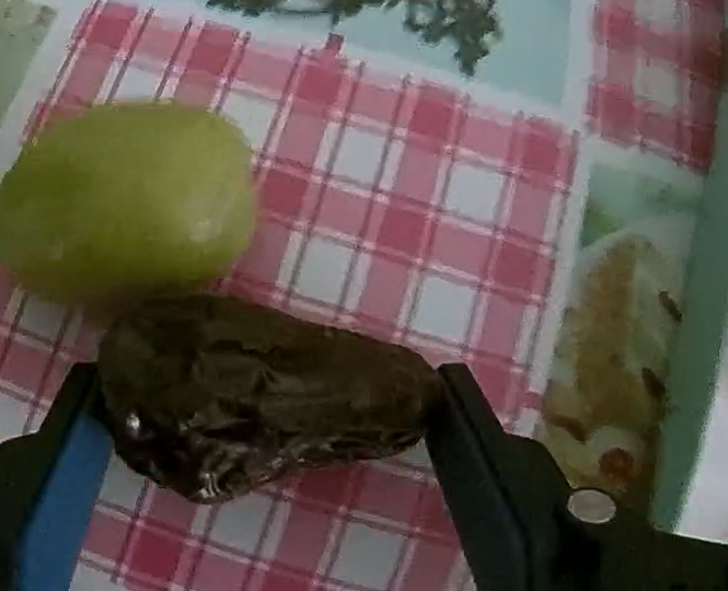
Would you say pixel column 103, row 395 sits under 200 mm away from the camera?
yes
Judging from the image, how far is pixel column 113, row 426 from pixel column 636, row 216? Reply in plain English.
It's about 119 mm.
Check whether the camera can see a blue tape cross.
no
